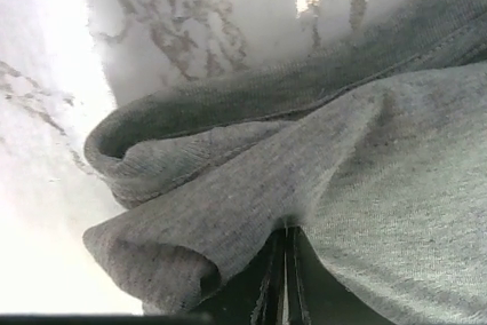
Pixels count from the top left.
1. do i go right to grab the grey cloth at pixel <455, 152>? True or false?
True
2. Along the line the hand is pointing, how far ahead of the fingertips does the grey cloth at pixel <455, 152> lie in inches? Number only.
0.3
